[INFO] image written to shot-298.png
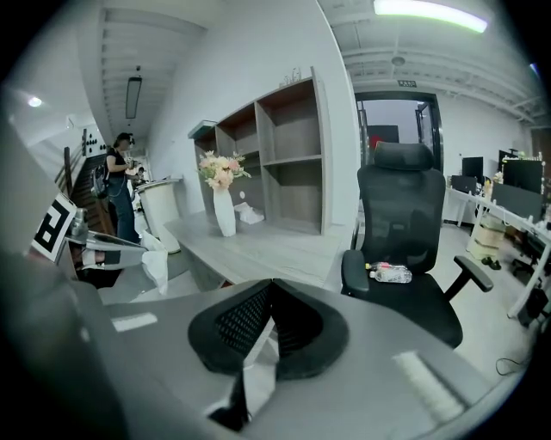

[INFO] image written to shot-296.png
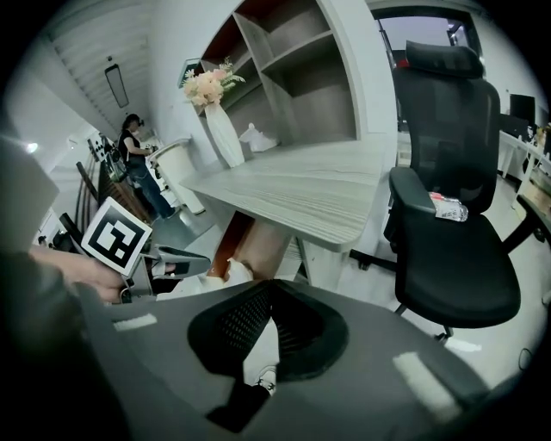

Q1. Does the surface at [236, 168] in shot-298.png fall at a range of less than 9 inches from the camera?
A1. no

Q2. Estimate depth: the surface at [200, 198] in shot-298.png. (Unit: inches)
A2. 51.1 inches

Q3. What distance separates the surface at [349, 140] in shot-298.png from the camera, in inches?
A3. 17.0 inches

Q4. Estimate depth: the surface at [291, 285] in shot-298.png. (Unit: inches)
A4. 3.6 inches

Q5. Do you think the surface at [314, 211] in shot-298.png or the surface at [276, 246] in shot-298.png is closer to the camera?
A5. the surface at [276, 246] in shot-298.png

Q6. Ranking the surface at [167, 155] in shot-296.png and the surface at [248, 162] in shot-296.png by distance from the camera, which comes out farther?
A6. the surface at [167, 155] in shot-296.png

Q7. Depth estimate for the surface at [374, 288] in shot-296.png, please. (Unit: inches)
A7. 23.1 inches

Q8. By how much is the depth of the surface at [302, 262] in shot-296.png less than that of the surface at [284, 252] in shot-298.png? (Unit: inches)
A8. 5.2 inches

